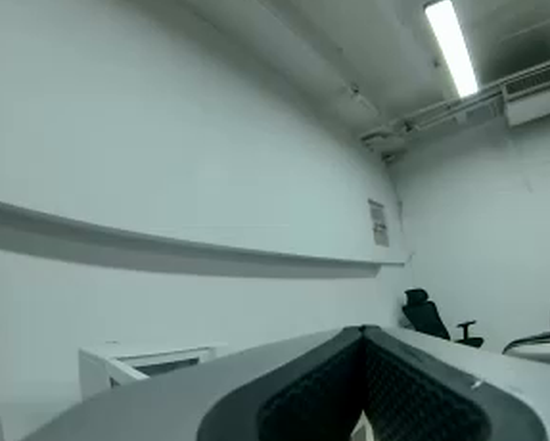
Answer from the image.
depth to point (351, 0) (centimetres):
176
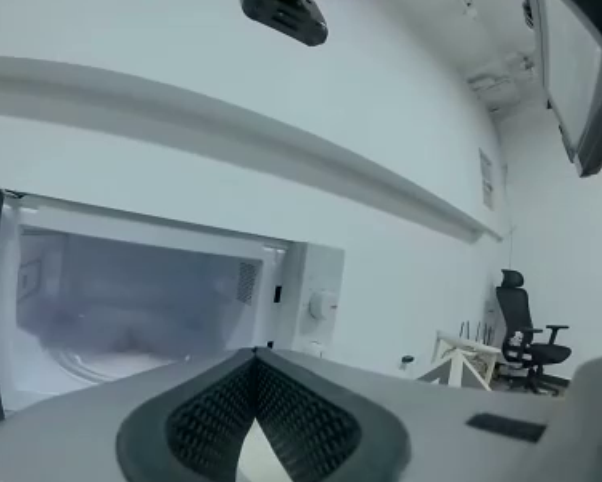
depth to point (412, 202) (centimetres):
149
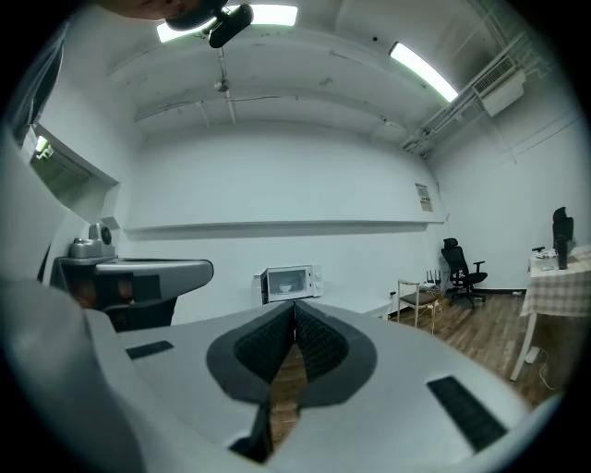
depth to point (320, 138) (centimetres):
172
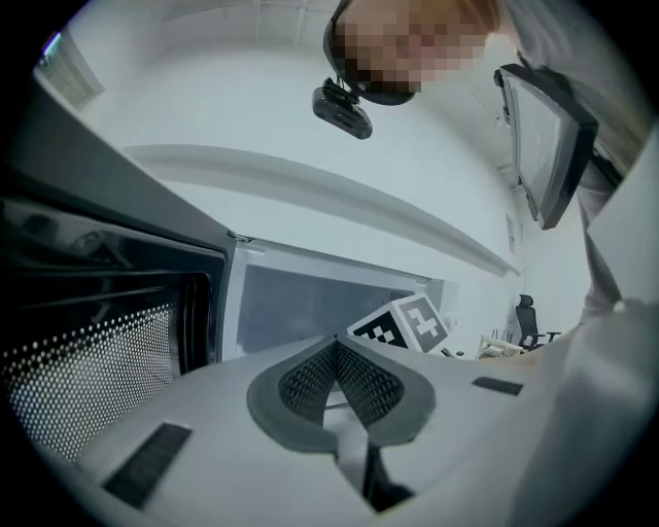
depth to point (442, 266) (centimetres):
105
